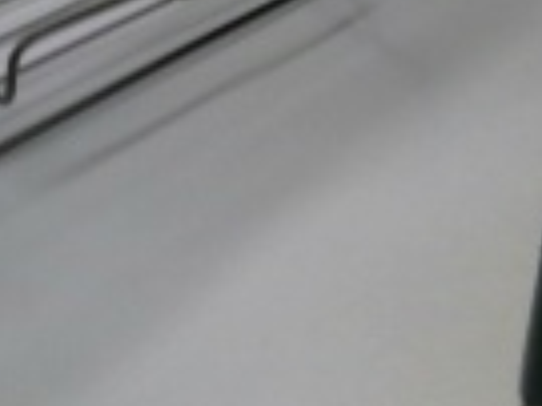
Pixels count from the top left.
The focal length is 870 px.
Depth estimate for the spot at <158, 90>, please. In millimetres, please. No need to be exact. 332 millimeters
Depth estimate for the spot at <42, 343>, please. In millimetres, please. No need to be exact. 243 millimeters
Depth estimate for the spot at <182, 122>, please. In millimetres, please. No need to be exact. 321 millimeters
